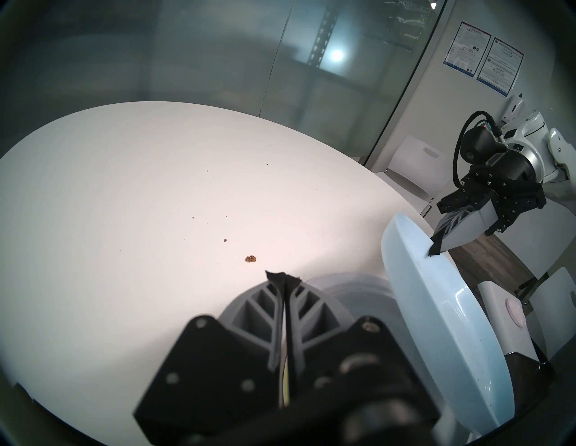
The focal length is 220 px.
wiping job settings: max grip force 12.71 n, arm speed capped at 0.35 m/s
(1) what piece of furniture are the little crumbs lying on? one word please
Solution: table
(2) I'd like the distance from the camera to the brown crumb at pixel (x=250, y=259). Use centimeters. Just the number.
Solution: 26.0
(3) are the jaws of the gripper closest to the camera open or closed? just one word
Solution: closed
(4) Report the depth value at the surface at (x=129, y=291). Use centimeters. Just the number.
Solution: 18.2
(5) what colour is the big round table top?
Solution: the table top is white.
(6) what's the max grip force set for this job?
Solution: the max grip force is 12.71 n.
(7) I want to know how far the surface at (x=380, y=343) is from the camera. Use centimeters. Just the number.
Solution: 6.6
